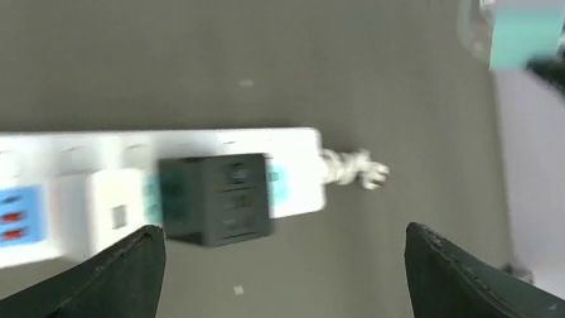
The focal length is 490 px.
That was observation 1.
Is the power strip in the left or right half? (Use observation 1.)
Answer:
Left
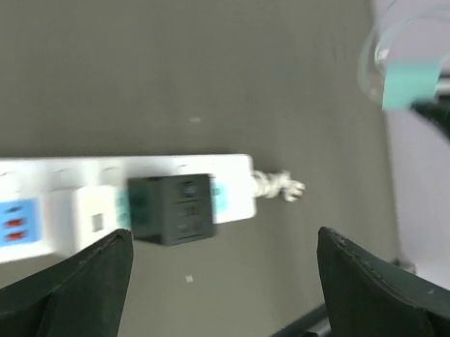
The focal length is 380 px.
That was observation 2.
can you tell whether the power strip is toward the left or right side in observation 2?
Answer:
Left
